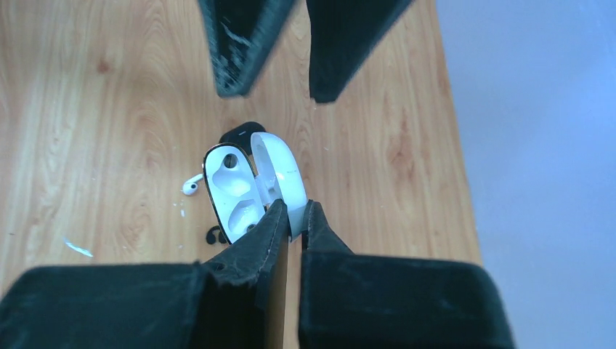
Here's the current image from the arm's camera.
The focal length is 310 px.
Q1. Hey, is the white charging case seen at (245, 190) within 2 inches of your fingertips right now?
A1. yes

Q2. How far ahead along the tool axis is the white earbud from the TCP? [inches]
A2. 5.5

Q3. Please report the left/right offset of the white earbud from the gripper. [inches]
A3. 5.2 left

